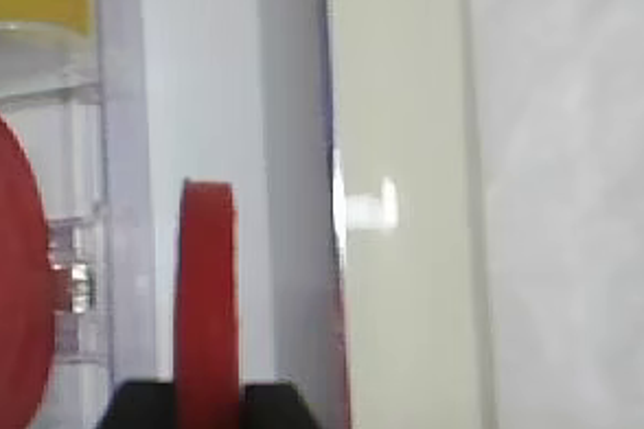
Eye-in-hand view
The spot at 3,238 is 0.033 m above the tabletop.
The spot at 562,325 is 0.000 m above the tabletop.
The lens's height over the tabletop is 0.268 m.
